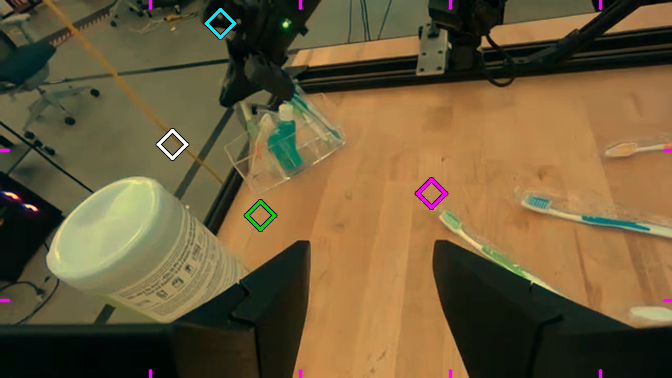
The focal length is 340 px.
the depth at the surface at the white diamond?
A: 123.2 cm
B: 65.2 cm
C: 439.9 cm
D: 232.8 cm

D

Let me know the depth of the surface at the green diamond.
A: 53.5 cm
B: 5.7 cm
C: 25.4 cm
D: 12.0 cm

A

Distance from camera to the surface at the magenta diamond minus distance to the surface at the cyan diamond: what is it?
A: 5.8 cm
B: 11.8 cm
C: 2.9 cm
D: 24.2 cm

B

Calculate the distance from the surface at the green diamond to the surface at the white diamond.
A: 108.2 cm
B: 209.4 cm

B

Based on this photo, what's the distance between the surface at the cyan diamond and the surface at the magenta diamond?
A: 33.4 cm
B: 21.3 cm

A

